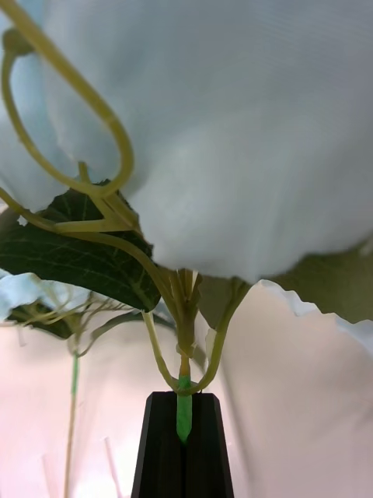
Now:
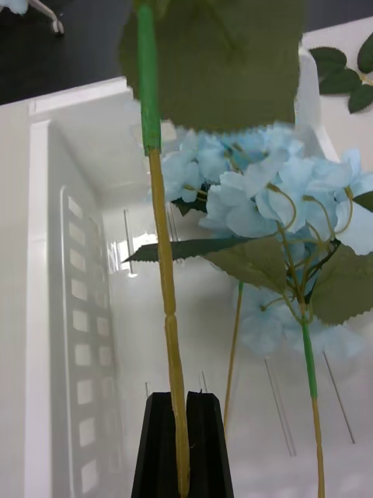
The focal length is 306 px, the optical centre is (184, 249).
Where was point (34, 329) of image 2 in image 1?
out of view
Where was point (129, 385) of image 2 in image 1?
out of view
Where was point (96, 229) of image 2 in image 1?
out of view
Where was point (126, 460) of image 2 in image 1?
out of view
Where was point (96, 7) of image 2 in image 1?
out of view
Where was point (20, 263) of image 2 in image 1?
out of view
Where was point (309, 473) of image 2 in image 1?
out of view
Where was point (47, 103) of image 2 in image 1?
out of view
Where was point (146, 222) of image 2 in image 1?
out of view
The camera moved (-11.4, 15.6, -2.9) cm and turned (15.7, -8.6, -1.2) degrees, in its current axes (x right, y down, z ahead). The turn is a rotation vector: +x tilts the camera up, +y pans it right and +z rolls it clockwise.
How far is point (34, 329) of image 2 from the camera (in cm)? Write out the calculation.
Match in image 1: out of view, so can't triangulate
Depth ≈ 19.2 cm
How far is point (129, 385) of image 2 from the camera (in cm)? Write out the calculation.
Match in image 1: out of view, so can't triangulate
Depth ≈ 26.9 cm
